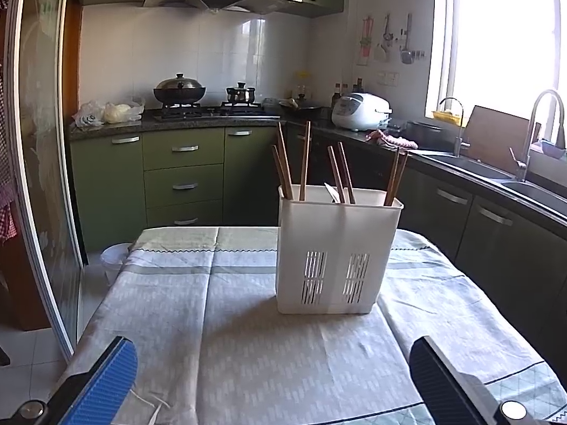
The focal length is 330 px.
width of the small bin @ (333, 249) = 136 mm
